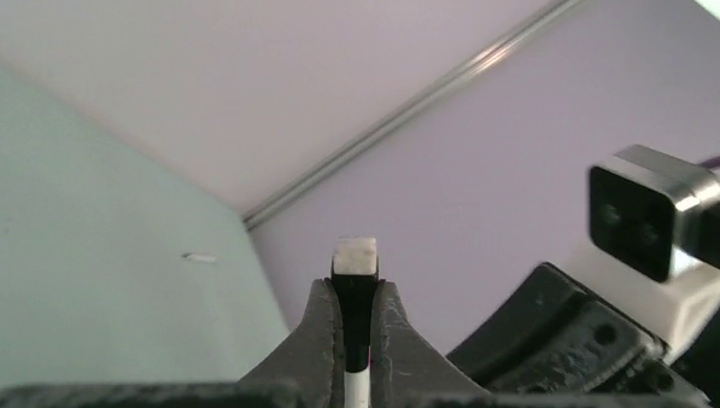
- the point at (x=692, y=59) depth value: 88 centimeters
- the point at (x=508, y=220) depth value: 90 centimeters
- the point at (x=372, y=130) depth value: 106 centimeters
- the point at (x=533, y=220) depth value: 89 centimeters
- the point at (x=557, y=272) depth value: 20 centimeters
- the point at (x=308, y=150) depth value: 103 centimeters
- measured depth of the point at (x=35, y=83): 68 centimeters
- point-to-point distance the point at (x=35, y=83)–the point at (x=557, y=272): 72 centimeters
